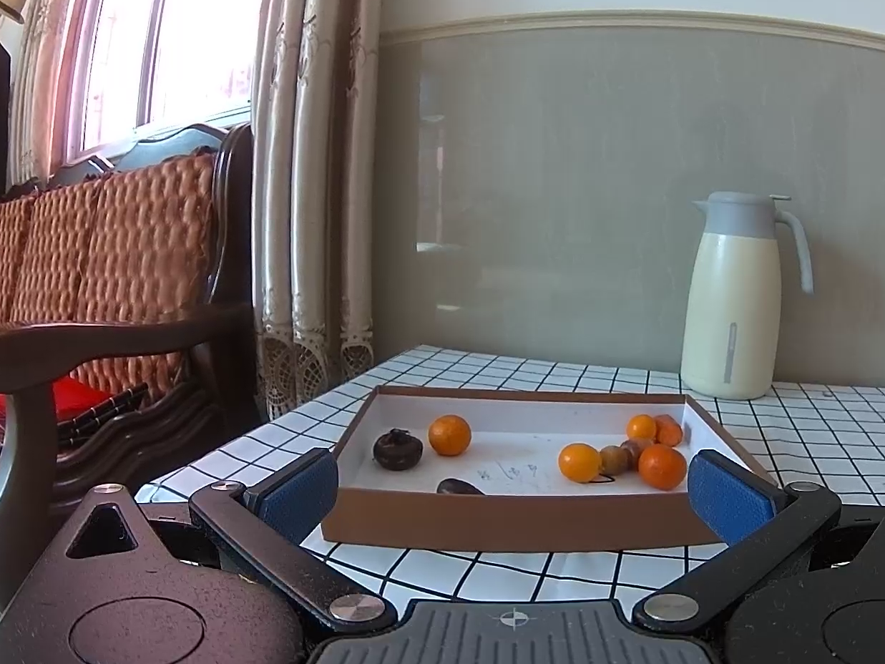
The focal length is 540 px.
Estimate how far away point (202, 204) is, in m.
0.841
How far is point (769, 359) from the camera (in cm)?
66.4
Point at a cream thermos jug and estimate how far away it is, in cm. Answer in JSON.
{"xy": [734, 300], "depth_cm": 64.4}
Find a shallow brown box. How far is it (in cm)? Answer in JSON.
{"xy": [516, 521], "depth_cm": 33.9}
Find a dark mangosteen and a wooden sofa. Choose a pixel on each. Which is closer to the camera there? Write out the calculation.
Dark mangosteen: at (398, 450), depth ≈ 44.6 cm
Wooden sofa: at (86, 289), depth ≈ 93.7 cm
Compare the depths: 44.6 < 93.7
Answer: dark mangosteen
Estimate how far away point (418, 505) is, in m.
0.334
